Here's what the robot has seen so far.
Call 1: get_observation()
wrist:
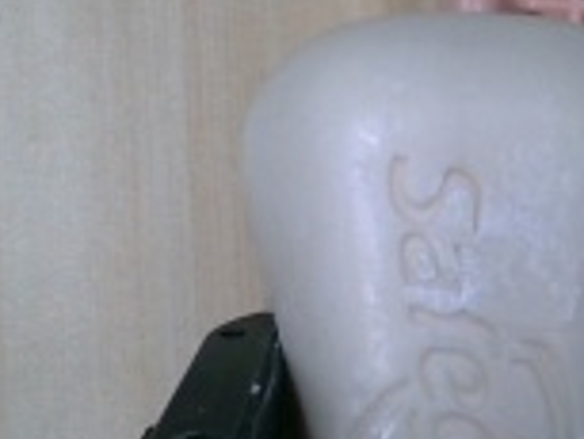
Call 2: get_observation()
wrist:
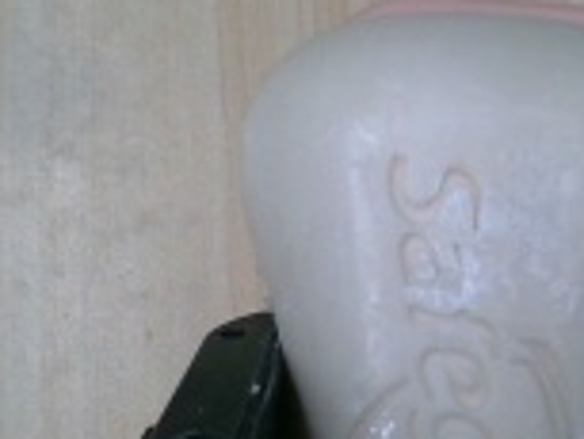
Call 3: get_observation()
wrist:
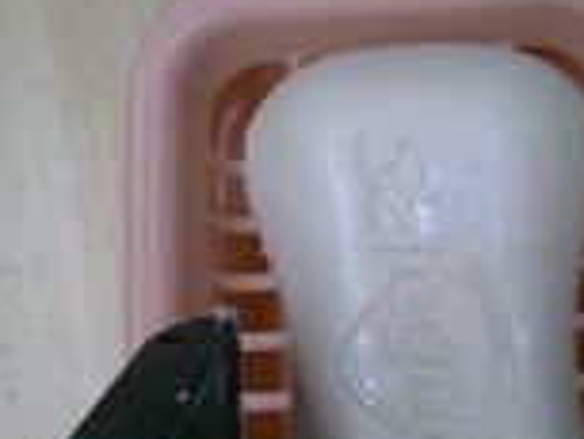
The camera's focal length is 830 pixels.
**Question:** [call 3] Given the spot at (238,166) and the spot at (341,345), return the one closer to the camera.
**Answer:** spot at (341,345)

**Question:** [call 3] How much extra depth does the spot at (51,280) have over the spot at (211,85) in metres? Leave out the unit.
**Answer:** 0.028

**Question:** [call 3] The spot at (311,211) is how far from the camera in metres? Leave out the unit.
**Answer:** 0.110

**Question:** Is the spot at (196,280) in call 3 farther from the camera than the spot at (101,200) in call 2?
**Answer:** no

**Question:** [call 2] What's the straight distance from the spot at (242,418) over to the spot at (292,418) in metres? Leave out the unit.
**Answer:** 0.008

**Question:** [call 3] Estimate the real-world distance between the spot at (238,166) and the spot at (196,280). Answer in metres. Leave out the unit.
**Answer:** 0.019

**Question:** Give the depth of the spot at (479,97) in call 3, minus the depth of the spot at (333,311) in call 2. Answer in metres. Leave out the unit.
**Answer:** 0.039

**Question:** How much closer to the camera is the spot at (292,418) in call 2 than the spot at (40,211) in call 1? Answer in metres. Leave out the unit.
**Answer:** 0.107

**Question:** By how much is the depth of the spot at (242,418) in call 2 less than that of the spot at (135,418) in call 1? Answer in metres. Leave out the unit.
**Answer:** 0.102

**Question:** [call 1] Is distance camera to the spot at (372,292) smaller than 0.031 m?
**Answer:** no

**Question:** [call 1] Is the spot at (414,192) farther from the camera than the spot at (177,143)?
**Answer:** no

